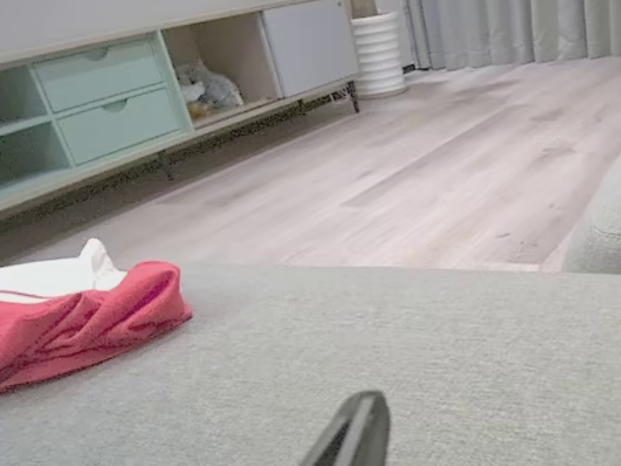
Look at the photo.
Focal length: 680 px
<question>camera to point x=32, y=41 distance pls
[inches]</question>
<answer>100.5 in</answer>
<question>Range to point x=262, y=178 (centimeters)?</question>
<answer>242.1 cm</answer>
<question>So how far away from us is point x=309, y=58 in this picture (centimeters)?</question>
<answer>295.4 cm</answer>
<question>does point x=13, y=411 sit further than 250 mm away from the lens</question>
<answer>yes</answer>
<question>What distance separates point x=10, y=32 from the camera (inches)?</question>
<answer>98.5 in</answer>
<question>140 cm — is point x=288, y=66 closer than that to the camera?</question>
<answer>no</answer>
